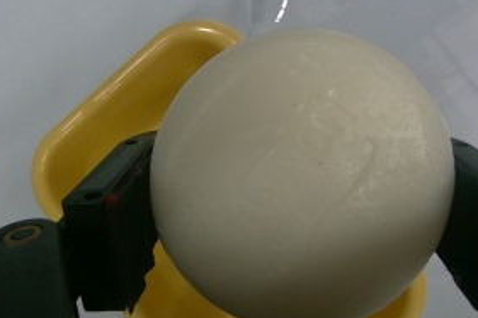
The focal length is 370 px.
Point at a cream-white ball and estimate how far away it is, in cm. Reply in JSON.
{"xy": [303, 165], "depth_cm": 6.7}
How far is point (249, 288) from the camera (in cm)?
6.9
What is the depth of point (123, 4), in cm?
16.0
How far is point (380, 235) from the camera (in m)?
0.068
